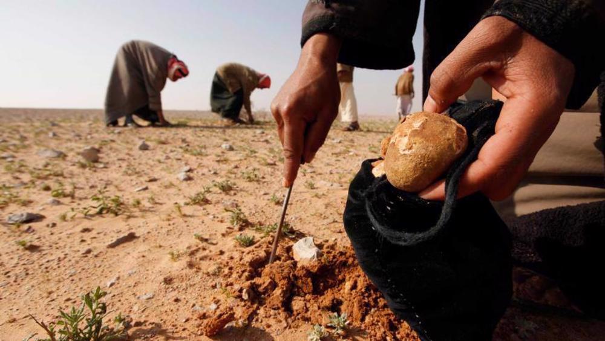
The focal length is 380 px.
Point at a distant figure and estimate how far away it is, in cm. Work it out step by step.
Position in the image: (140, 83)
Opposite edges: (115, 126), (159, 46)
Size in the image = √((159 - 115)² + (126 - 46)²) = 91 px
True size ≈ 108.0 cm
Distance from the camera = focal length × true size / size in the image = 380 × 108.0 / 91 = 451.0 cm
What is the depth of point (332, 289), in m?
1.339
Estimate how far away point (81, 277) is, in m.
1.415
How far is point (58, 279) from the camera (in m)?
1.407
